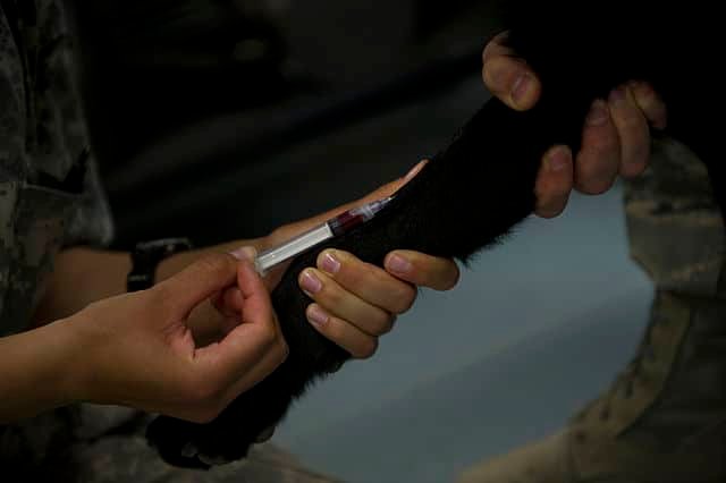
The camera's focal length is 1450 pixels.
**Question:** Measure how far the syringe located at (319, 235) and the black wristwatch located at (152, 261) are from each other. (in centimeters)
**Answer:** approximately 18.5 cm

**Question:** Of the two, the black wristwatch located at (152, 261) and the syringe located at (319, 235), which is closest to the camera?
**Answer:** the syringe

